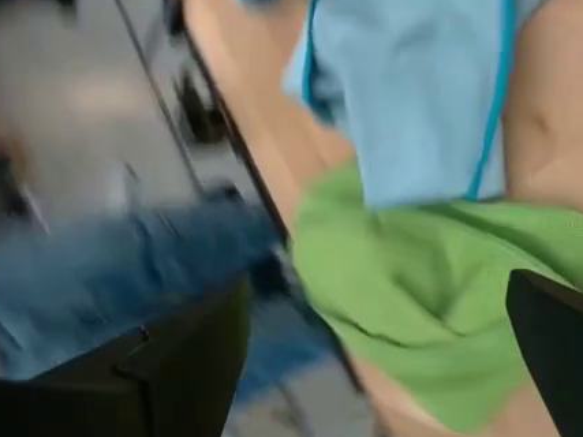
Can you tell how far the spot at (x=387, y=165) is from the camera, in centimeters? 27.0cm.
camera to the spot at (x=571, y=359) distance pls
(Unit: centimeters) 7.7cm.
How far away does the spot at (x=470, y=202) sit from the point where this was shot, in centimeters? 26.5cm.
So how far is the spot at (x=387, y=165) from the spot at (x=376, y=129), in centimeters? 2.4cm.
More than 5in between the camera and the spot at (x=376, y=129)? Yes.
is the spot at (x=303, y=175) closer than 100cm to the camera Yes.
